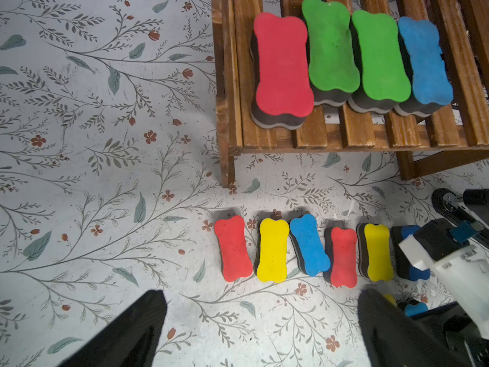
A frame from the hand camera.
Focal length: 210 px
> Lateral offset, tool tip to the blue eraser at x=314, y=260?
right: 3 in
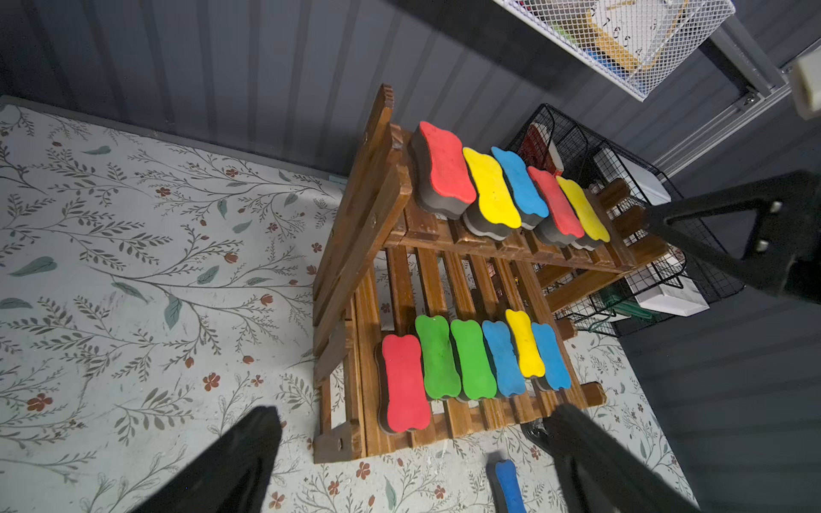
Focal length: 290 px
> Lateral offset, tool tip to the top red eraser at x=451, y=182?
right: 1 in
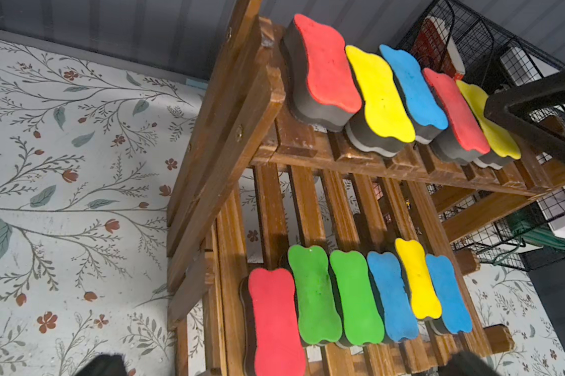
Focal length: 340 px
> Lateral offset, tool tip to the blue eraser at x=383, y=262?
right: 4 in
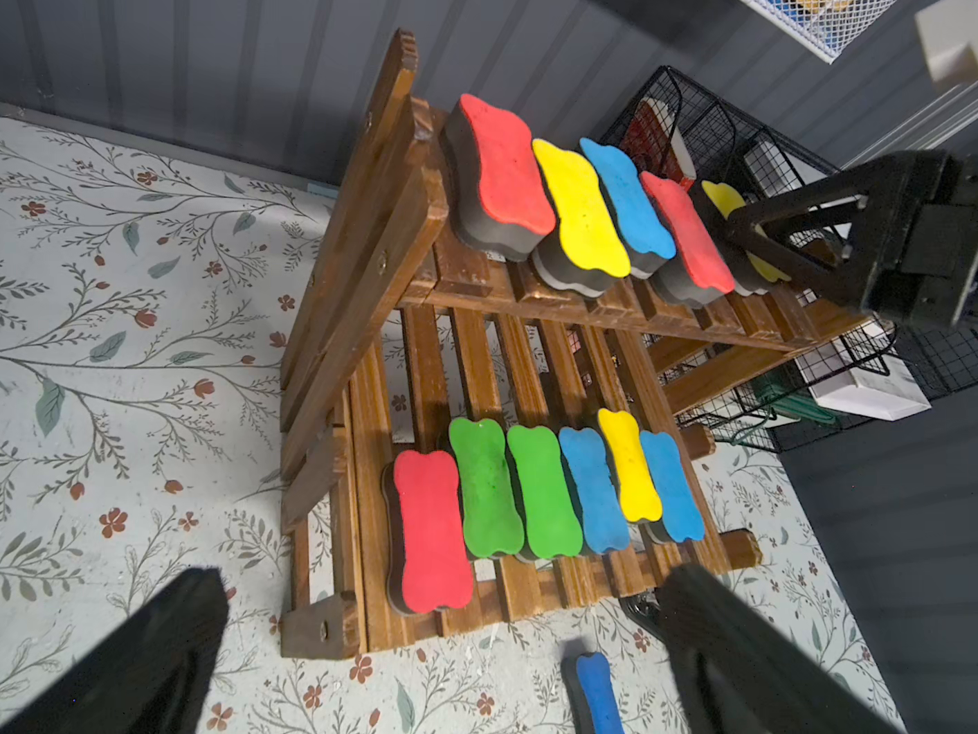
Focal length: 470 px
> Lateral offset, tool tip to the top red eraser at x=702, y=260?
right: 5 in
